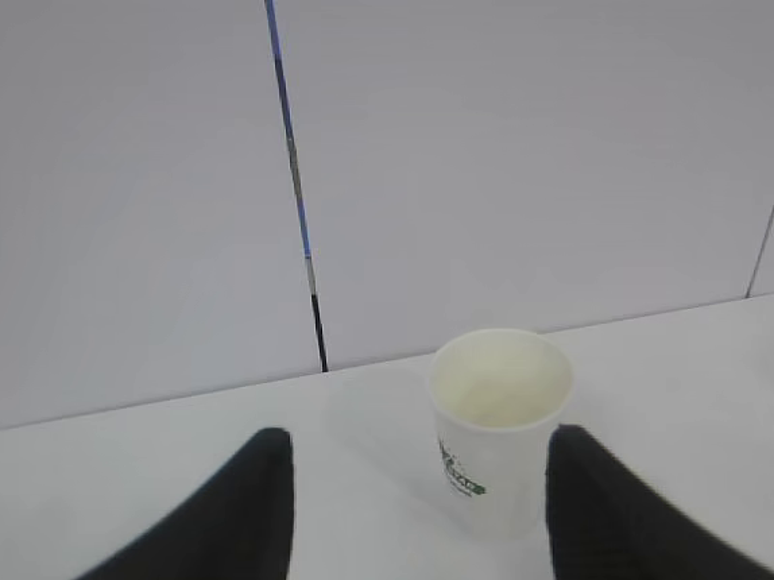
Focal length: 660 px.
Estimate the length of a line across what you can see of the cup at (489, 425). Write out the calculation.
Actual size ≈ 11.3 cm
Edges: (470, 509), (511, 329)
Apparent size = √((511 − 470)² + (509 − 329)²) = 185 px
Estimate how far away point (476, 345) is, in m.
0.417
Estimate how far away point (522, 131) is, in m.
0.481
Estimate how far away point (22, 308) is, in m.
0.474
